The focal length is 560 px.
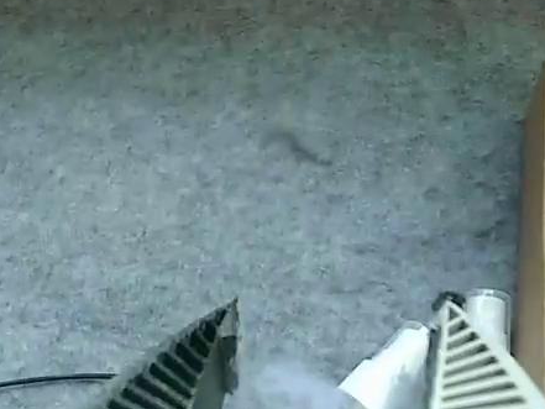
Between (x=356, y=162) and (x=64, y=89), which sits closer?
(x=356, y=162)

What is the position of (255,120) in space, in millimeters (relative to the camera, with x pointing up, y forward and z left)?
(44, 295, 9)

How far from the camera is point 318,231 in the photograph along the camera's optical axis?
0.257m

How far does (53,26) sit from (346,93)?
0.189m

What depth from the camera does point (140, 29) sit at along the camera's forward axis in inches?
13.42

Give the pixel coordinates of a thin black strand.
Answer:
(43, 381)

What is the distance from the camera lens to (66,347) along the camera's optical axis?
0.786ft

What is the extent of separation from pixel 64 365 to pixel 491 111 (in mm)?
233

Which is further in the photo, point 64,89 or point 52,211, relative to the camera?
point 64,89

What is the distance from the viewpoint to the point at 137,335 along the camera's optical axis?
240mm

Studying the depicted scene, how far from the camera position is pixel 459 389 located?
0.317ft

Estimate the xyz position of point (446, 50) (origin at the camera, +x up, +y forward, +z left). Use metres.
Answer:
(0.082, 0.307, -0.093)

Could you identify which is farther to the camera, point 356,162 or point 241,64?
point 241,64

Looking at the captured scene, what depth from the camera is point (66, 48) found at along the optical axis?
0.339 meters

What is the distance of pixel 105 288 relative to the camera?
25.3 centimetres

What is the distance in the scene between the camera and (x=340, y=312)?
236 mm

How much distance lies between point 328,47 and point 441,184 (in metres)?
0.105

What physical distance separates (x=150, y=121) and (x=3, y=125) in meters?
0.086
